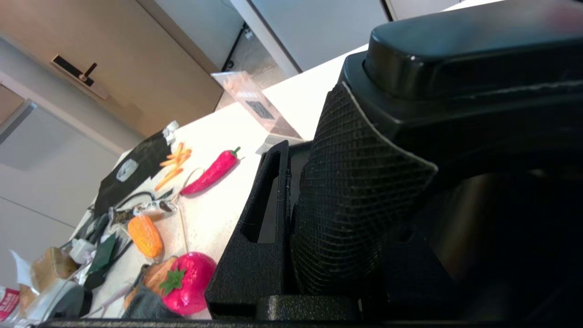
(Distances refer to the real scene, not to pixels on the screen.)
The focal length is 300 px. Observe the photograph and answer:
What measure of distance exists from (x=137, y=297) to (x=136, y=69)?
2.37m

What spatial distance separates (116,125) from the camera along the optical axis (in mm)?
2154

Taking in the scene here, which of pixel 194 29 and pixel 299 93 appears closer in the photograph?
pixel 299 93

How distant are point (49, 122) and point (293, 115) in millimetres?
1770

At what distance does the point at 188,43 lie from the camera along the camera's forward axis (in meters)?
2.87

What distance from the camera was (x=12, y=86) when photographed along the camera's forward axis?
1.69m

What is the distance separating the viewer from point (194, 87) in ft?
9.28

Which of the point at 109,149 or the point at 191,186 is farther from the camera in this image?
the point at 109,149

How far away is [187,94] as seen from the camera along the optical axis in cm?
274.2

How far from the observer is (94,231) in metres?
0.76

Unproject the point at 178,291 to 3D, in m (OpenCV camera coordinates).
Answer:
(-0.147, 0.158, 0.381)

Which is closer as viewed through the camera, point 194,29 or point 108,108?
point 108,108

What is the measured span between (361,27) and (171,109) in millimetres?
1726

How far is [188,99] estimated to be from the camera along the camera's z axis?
2.74 metres

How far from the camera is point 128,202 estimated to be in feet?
2.52

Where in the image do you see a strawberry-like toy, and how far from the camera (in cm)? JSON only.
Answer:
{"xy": [187, 282], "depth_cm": 38.1}

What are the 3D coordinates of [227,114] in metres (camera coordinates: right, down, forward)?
(-0.166, -0.141, 0.747)

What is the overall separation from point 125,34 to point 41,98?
2.770 ft
